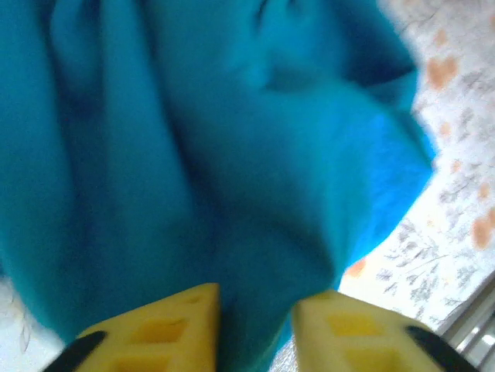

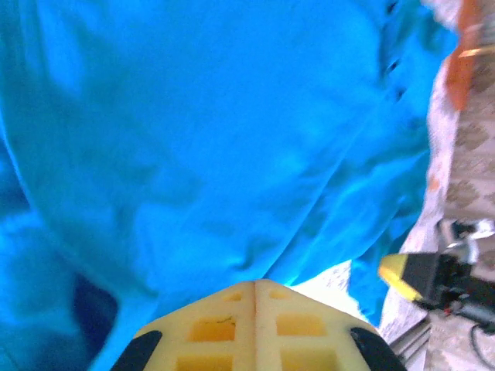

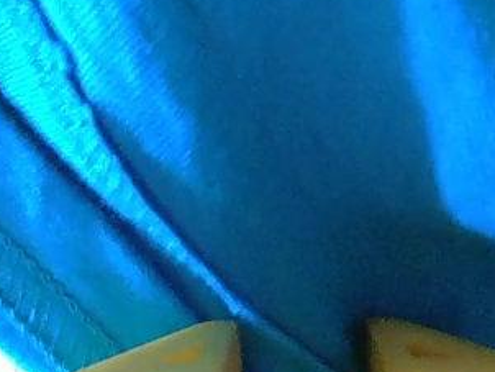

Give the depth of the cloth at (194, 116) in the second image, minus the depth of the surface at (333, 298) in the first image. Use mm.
116 mm
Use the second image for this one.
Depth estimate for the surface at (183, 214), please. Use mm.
195 mm
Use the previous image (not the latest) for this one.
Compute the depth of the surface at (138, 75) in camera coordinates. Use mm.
165 mm
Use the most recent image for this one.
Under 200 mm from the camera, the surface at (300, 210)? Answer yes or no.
yes
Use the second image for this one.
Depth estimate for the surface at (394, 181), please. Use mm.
431 mm
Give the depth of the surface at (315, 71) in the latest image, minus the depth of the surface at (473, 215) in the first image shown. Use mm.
-286 mm
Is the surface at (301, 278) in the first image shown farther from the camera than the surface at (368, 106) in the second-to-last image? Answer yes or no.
no
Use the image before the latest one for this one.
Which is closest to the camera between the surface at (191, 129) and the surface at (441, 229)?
the surface at (191, 129)
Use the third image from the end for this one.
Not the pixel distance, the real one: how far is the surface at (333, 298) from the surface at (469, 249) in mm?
364 mm
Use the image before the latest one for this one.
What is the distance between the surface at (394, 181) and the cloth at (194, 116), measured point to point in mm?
343 mm
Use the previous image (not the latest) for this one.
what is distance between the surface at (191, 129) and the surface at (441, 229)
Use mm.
396 mm
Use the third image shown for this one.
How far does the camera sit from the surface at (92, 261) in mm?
90 mm
